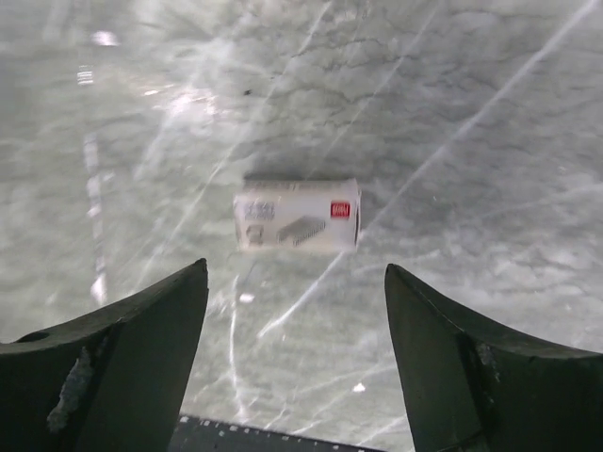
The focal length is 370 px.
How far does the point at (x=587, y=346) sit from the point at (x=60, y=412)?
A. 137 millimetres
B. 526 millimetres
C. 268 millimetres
C
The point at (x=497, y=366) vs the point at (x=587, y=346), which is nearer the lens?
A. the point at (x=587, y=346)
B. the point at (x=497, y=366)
B
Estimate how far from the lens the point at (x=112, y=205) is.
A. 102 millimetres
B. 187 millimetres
B
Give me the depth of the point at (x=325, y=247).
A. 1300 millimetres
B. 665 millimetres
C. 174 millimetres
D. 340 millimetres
C
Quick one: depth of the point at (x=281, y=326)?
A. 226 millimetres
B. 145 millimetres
A
